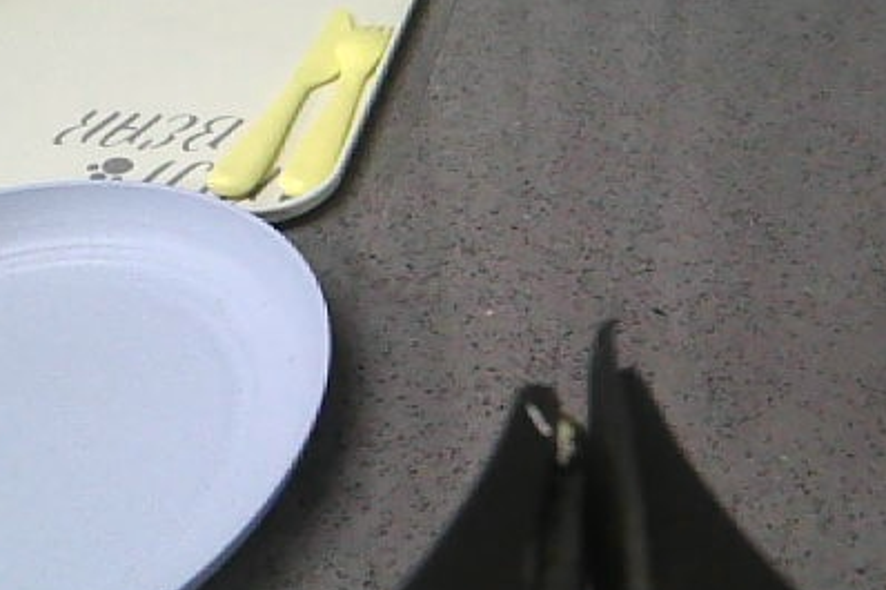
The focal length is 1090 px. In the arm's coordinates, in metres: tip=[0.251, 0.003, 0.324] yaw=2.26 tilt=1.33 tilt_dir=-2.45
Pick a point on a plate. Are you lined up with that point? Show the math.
Plate: at (92, 359)
Spot straight below the gripper: below the picture
Gap right in the picture ≈ -0.186 m
Gap up in the picture ≈ 0.221 m
Picture right, in the arm's axes = (cos(yaw), sin(yaw)) = (cos(2.26), sin(2.26)) = (-0.636, 0.772)
Picture up, in the arm's axes = (-sin(yaw), cos(yaw)) = (-0.772, -0.636)
Move = gap right × picture right + gap up × picture up = -0.186 × (-0.636, 0.772) + 0.221 × (-0.772, -0.636) = (-0.052, -0.284) m
Target = tip + move = (0.251, 0.003) + (-0.052, -0.284) = (0.199, -0.281) m
Length of the move = √((-0.052)² + (-0.284)²) = 0.289 m
Lined up (within 0.02 m)? 0.289 ≥ 0.02, so no
